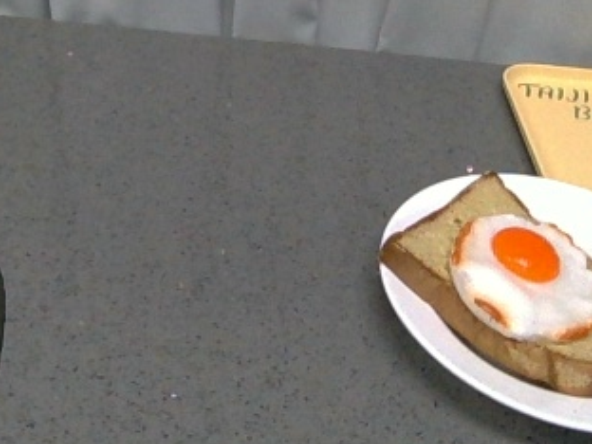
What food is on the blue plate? The plate is white, not blue, and it has a slice of bread with a fried egg on it.
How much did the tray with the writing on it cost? I can't tell what the tray cost from a photo.
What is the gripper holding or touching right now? The gripper doesn't appear to be holding or touching anything in this view.
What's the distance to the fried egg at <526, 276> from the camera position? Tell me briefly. The camera sees the fried egg at <526, 276> at a depth of 17.1 in.
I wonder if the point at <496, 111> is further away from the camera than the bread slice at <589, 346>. yep
